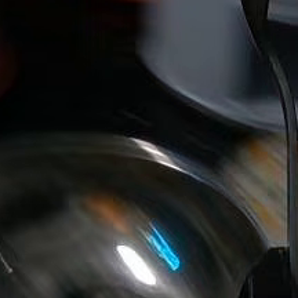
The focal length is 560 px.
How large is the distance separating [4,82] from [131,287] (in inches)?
11.13

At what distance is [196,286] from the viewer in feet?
0.748

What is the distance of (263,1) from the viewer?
0.392ft

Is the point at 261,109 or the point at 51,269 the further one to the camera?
the point at 261,109

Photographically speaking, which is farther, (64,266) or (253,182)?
(253,182)

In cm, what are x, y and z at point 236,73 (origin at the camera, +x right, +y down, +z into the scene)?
(6.7, -5.7, 41.9)

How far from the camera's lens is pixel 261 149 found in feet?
1.298

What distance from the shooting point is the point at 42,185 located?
0.858 ft

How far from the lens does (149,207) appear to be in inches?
9.74

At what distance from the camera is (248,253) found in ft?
0.694

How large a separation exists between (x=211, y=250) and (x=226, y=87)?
216mm

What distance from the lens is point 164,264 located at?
237mm

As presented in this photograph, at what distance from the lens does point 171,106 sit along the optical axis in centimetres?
45.8

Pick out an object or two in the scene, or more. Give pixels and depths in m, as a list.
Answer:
- bowl [39,294]: 0.236 m

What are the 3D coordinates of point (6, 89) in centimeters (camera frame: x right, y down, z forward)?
(-11.1, -4.7, 47.3)

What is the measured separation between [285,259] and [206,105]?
33.4 centimetres

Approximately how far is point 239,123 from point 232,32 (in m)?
0.067
